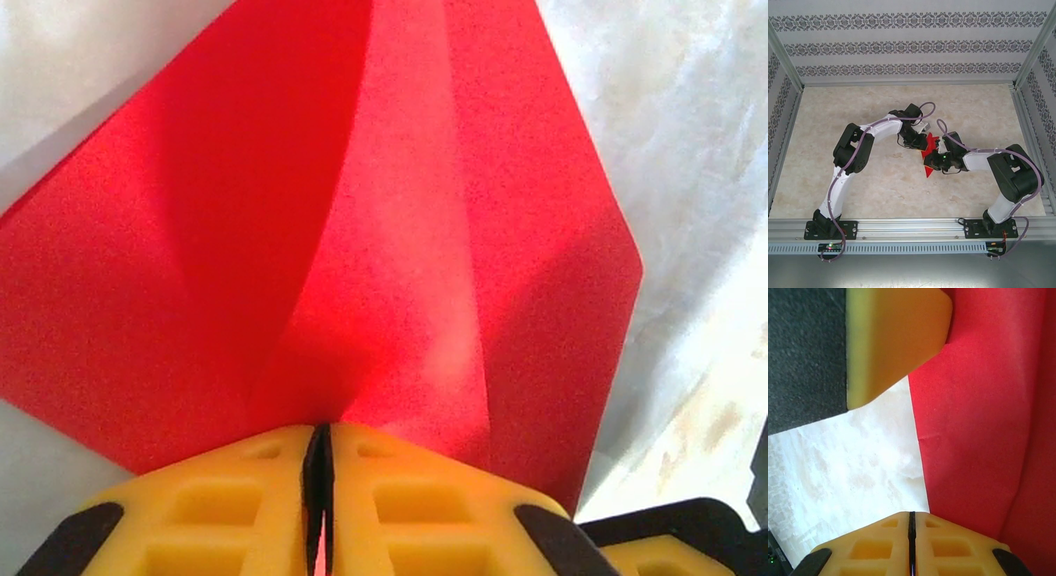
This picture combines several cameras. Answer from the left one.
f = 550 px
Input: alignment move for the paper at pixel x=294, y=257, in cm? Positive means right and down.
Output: (-0.3, -3.6)
